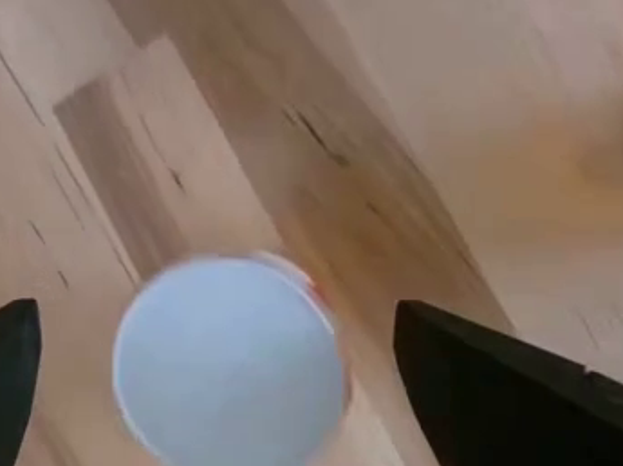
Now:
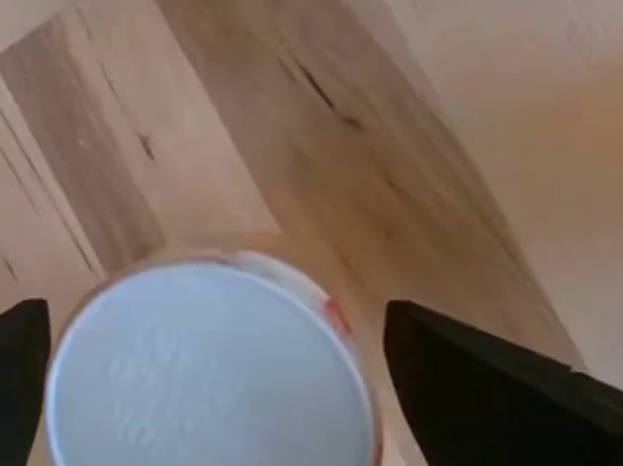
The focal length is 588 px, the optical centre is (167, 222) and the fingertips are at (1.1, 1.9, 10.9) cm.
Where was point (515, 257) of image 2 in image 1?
[471, 265]
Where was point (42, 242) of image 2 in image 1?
[89, 255]
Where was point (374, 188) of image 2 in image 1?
[359, 212]
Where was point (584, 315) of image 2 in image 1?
[526, 311]
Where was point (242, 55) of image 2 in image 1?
[254, 107]
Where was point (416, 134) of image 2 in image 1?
[392, 169]
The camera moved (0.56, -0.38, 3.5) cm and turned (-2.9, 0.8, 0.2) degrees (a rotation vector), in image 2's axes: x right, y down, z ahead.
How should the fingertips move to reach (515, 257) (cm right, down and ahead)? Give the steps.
Match in image 1: (471, 265)
Lens distortion: small
With the camera's turn undone = (471, 265) rotated by (2.9, -0.8, -0.2) degrees = (460, 234)
Parallax in x = 460 − 515 = -55 px
Pixels from centre = 460 − 167 = 293 px
Depth = (focal length × move right − pixels from centre × move ahead) ÷ parallax = (588 × 0.56 − 293 × 3.5) ÷ (-55) = (329.28 − 1025.5) ÷ (-55) = -696.22 ÷ (-55) = 12.7 cm
Right of the camera = (x − centre x) × depth ÷ focal length = (515 − 167) × 12.7 ÷ 588 = 7.5 cm
Down from the camera = (y − centre y) × depth ÷ focal length = (257 − 222) × 12.7 ÷ 588 = 0.8 cm
Offset = (right, down, depth) − fingertips = (7.5, 0.8, 12.7) − (1.1, 1.9, 10.9) = (6.4, -1.1, 1.8) cm
Would closing now pinch that exact spot? no
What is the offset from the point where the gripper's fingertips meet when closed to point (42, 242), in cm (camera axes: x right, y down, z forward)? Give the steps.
Match in image 1: (89, 255)
Lens distortion: small
With the camera's turn undone = (89, 255) rotated by (2.9, -0.8, -0.2) degrees = (81, 226)
Parallax in x = 81 − 42 = 39 px
Pixels from centre = 81 − 167 = -86 px
Depth = (focal length × move right − pixels from centre × move ahead) ÷ parallax = (588 × 0.56 − (-86) × 3.5) ÷ 39 = (329.28 − (-301)) ÷ 39 = 630.28 ÷ 39 = 16.2 cm
Right of the camera = (x − centre x) × depth ÷ focal length = (42 − 167) × 16.2 ÷ 588 = -3.4 cm
Down from the camera = (y − centre y) × depth ÷ focal length = (242 − 222) × 16.2 ÷ 588 = 0.6 cm
Offset = (right, down, depth) − fingertips = (-3.4, 0.6, 16.2) − (1.1, 1.9, 10.9) = (-4.5, -1.3, 5.3) cm
Would closing now pinch that exact spot? no
